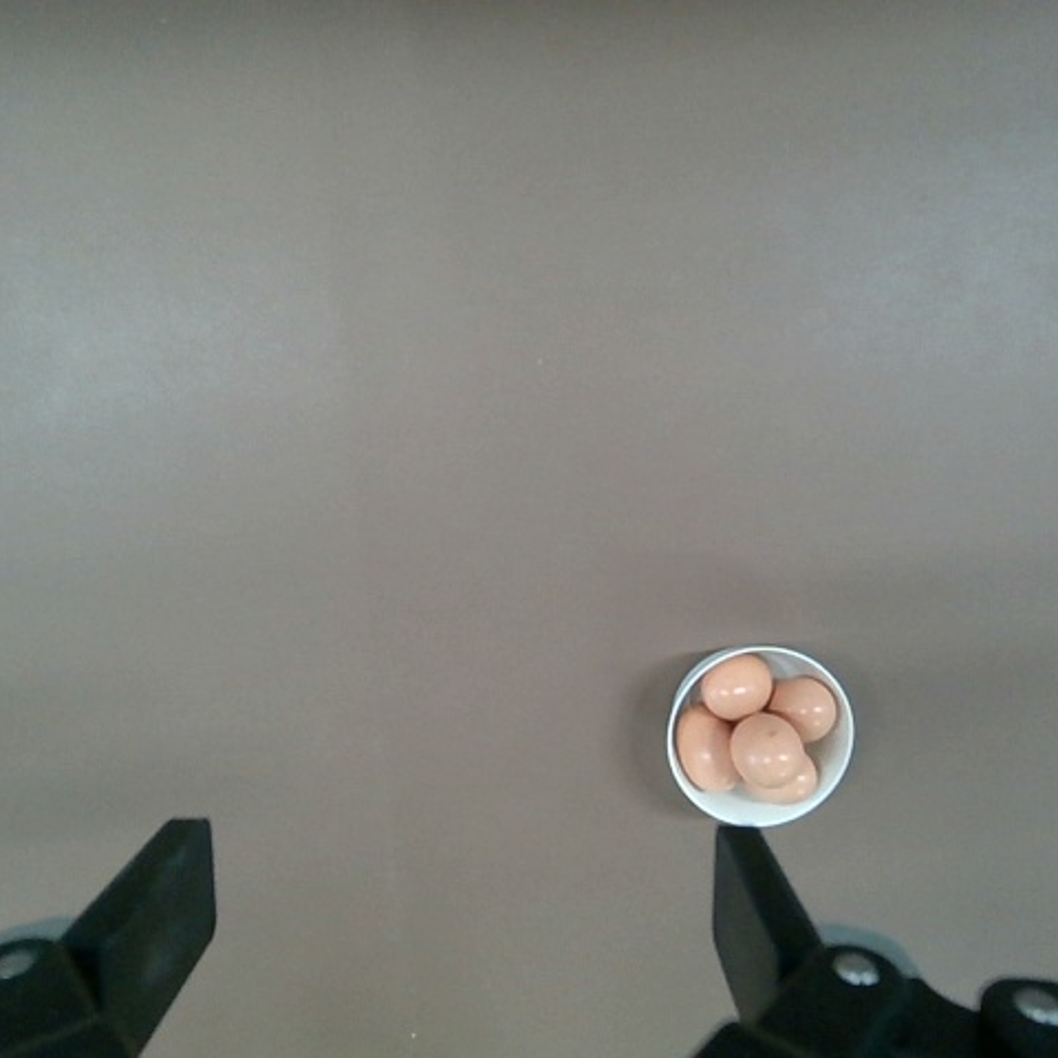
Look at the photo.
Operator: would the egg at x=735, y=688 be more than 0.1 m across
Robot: no
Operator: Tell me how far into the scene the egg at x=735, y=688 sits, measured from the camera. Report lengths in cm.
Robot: It's 53.1 cm away.
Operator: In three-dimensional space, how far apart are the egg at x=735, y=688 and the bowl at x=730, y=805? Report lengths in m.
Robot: I get 0.078 m.
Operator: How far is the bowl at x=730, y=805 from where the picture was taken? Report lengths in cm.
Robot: Estimated at 54.4 cm.
